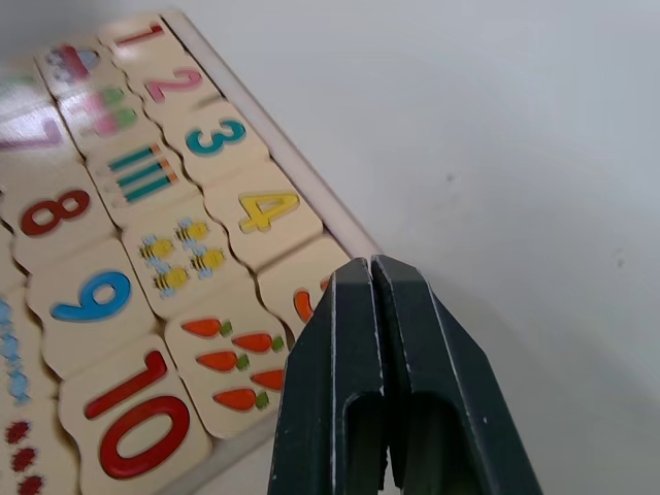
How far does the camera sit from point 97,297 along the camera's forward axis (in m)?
0.113

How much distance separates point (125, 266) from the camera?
0.388 feet

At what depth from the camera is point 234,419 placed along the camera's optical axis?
97mm

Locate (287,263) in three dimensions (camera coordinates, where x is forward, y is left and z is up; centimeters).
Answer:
(12.0, 1.3, -0.5)

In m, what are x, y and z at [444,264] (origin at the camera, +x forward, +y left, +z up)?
(0.122, -0.035, -0.005)

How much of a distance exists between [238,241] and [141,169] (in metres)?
0.047

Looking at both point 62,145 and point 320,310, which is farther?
point 62,145

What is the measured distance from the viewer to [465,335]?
0.069m

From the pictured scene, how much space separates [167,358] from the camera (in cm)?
10.4

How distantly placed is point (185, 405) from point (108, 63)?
149mm

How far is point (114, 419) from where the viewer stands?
0.317ft

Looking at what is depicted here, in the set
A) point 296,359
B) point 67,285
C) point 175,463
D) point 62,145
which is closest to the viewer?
point 296,359

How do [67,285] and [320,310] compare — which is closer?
[320,310]

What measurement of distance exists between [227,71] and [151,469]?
0.482ft

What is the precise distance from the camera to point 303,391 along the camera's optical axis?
6.1cm

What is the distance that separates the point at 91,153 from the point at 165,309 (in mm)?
71

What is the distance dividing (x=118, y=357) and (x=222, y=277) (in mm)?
33

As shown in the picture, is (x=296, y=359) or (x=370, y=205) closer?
(x=296, y=359)

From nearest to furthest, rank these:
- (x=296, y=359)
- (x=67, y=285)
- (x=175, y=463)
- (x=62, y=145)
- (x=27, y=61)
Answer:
(x=296, y=359) < (x=175, y=463) < (x=67, y=285) < (x=62, y=145) < (x=27, y=61)

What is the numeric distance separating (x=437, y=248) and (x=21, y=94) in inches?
6.70

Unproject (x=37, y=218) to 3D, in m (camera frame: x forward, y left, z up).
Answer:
(0.127, 0.093, 0.009)

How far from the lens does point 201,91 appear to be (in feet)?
0.525

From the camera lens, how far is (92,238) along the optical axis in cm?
12.3
